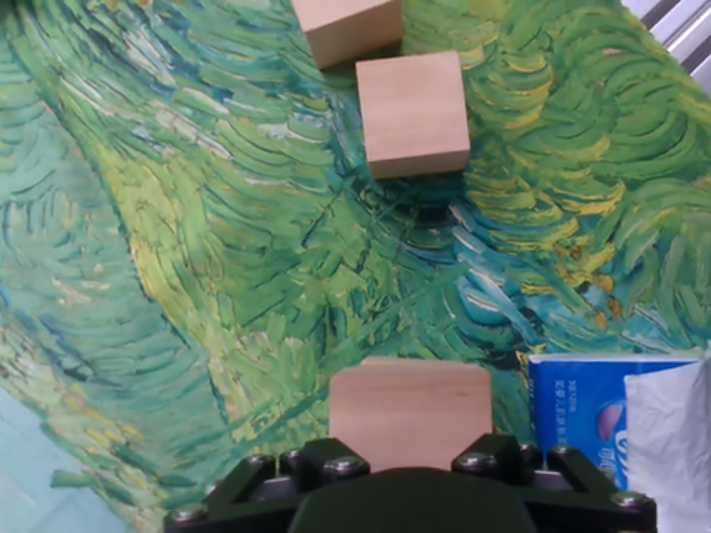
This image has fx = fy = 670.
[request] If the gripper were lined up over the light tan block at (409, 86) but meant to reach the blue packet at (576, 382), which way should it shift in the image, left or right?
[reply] Right.
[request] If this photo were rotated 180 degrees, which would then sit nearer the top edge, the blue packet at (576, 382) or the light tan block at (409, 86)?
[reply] The blue packet.
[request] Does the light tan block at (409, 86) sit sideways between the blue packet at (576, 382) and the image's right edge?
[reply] No.
